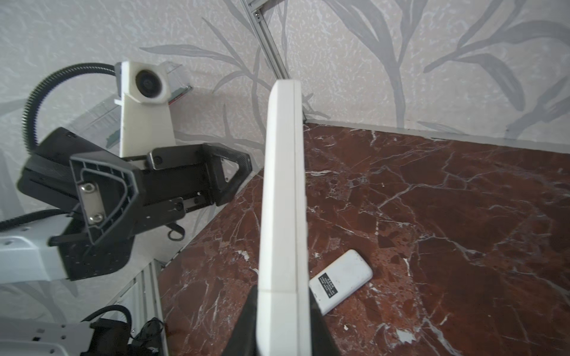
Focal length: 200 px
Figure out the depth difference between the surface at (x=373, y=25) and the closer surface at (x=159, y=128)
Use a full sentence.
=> Measured from the camera, the surface at (x=373, y=25) sits behind the surface at (x=159, y=128) by 232 mm.
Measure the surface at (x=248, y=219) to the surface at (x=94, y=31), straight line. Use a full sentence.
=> Measured in 3D, the distance from the surface at (x=248, y=219) to the surface at (x=94, y=31) is 559 mm.
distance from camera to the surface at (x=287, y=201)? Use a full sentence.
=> The depth at the surface at (x=287, y=201) is 75 mm.
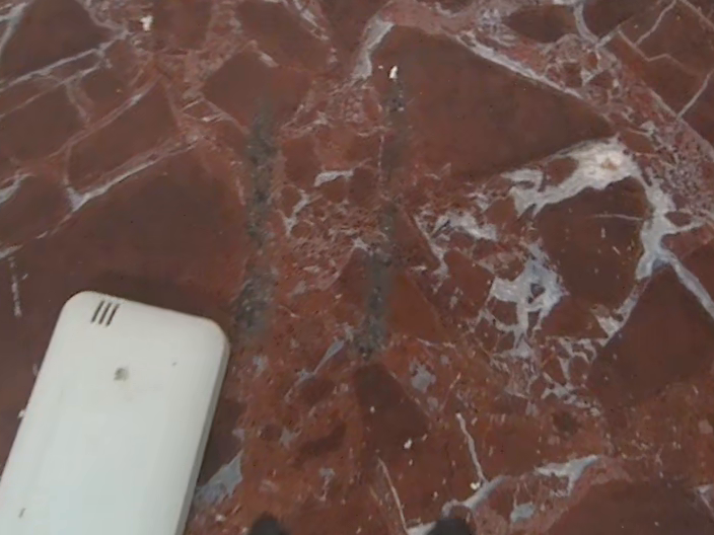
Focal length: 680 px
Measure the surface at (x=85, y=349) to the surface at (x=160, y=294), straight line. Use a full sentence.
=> Measured in 3D, the distance from the surface at (x=85, y=349) to the surface at (x=160, y=294) is 32 mm.
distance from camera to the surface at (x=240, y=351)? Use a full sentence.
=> The depth at the surface at (x=240, y=351) is 238 mm.
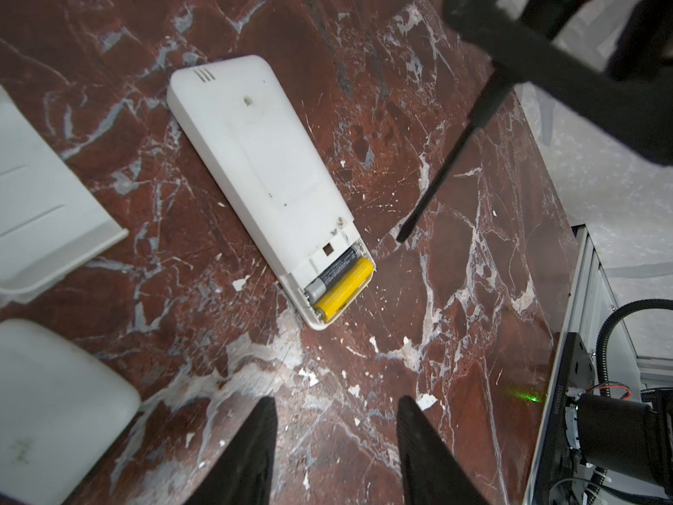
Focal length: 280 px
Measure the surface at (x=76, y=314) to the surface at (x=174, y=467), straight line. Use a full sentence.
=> Measured in 3D, the distance from the surface at (x=76, y=314) to the surface at (x=174, y=467) is 65 mm.
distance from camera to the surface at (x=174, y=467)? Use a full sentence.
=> The depth at the surface at (x=174, y=467) is 110 mm.
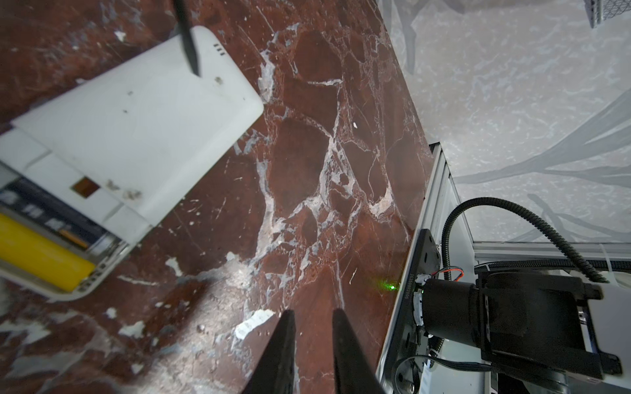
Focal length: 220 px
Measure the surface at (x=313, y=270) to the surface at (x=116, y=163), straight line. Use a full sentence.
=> Measured in 3D, the distance from the surface at (x=313, y=270) to the surface at (x=116, y=163) is 138 mm.
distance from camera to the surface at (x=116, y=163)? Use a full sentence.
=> The depth at the surface at (x=116, y=163) is 91 mm.
